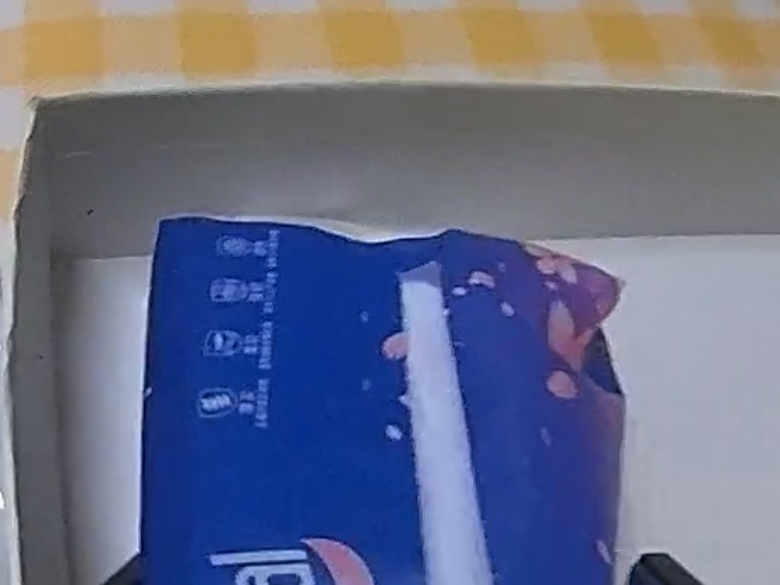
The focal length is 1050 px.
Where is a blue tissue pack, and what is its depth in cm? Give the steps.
Pixel: (378, 436)
Opposite edges: (142, 538), (612, 546)
Size in the image = √((612 - 142)² + (546 - 538)²) = 470 px
Real size ≈ 5.9 cm
Distance from the camera = focal length × real size / size in the image = 1050 × 5.9 / 470 = 13.2 cm
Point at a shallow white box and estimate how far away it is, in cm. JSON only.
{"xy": [751, 222], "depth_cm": 25.5}
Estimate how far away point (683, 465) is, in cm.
22.3
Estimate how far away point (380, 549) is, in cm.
12.3
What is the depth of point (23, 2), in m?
0.24
